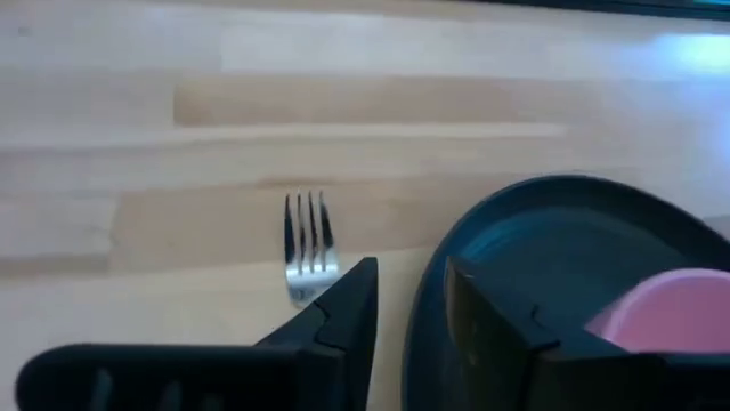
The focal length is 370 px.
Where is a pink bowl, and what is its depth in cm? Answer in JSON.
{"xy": [670, 315], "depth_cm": 16.2}
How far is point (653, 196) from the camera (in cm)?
23.0
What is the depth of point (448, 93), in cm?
28.8
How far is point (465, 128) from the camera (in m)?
0.275
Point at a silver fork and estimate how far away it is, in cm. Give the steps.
Location: (313, 266)
Edge pixels: (285, 252), (333, 242)
Size in pixels = sqrt((333 - 285)**2 + (252 - 242)**2) = 49 px
Real size ~ 2.7 cm
Distance from the camera = focal length * real size / size in pixels = 370 * 2.7 / 49 = 20.4 cm
